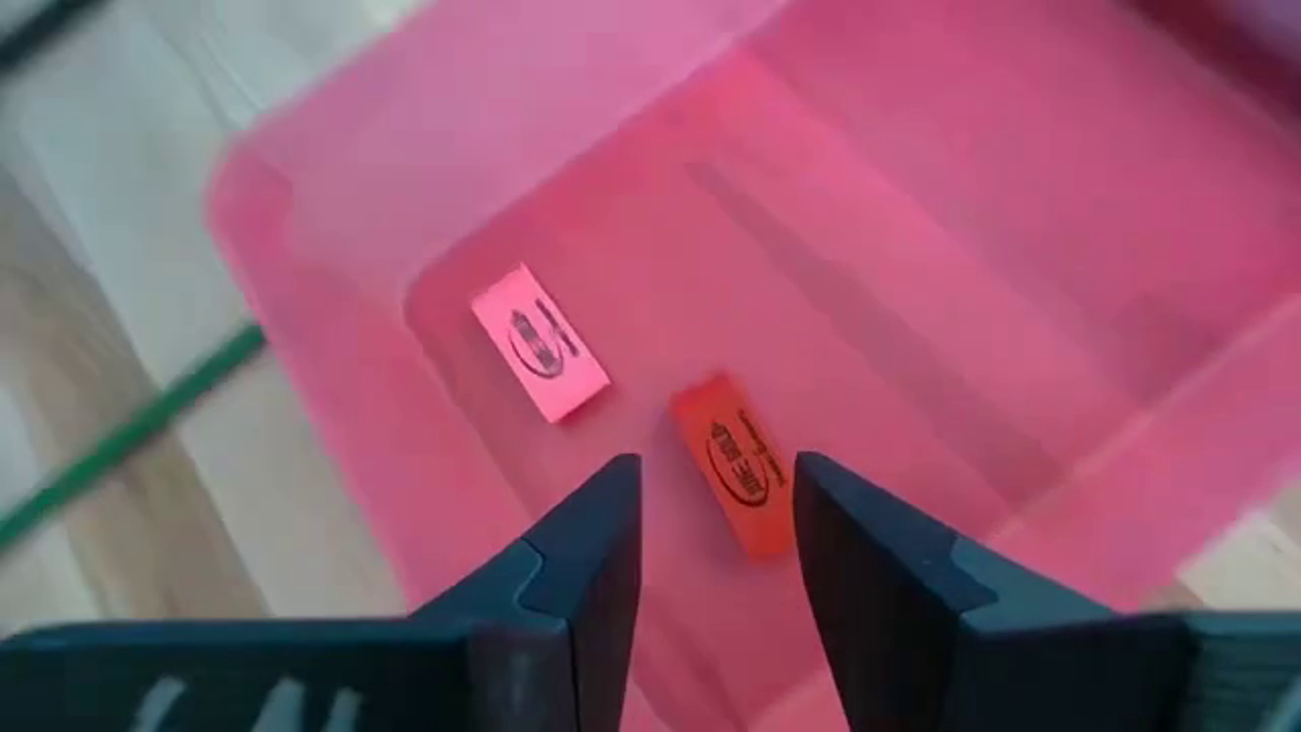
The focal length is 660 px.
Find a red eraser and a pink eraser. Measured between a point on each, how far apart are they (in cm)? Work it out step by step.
Red eraser: at (734, 466), depth ≈ 17.6 cm
Pink eraser: at (541, 344), depth ≈ 19.3 cm
Gap in the image plane ≈ 6.4 cm
Depth gap = 19.3 − 17.6 = 1.7 cm
Distance = √(gap in the image plane² + depth gap²) = √(6.4² + 1.7²) = 6.6 cm
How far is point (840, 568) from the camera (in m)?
0.086
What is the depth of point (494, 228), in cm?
21.8
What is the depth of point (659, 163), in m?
0.216
